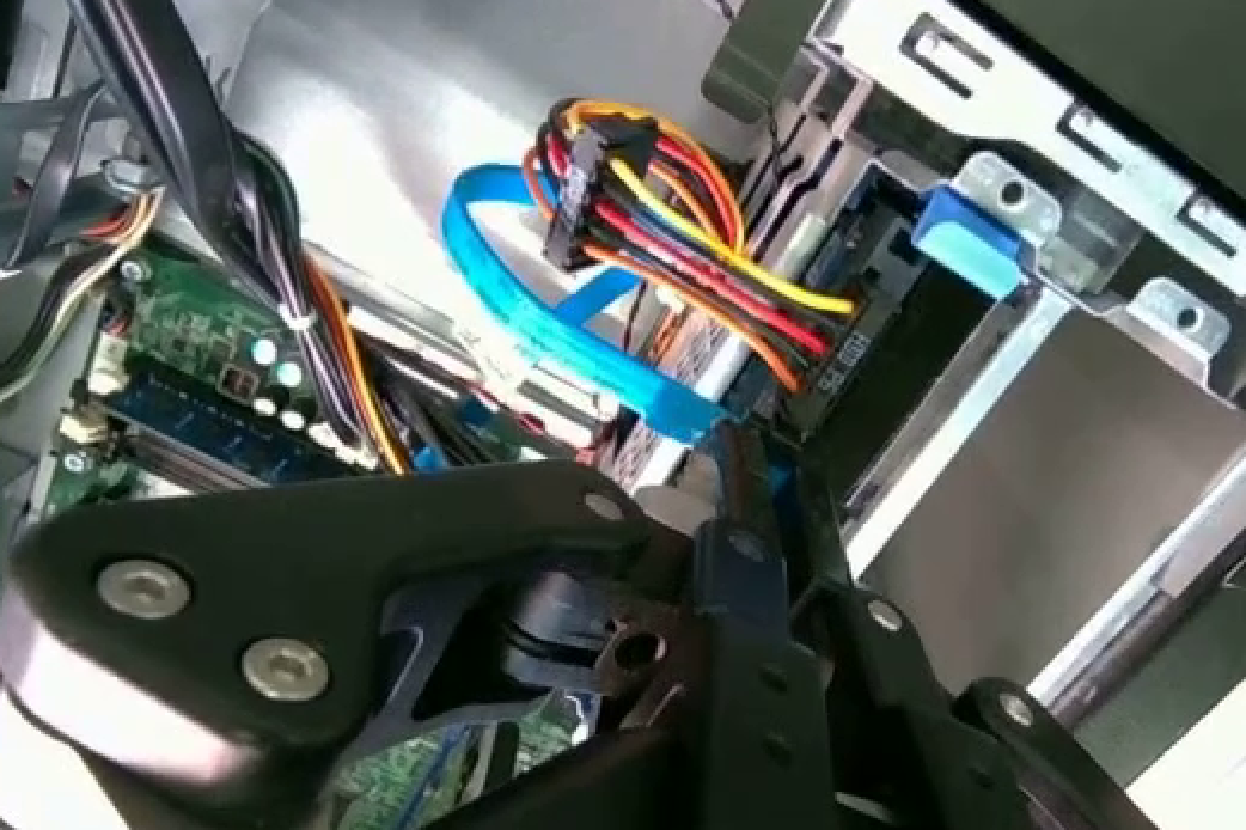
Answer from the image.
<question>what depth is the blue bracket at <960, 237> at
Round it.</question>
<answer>about 5 in</answer>
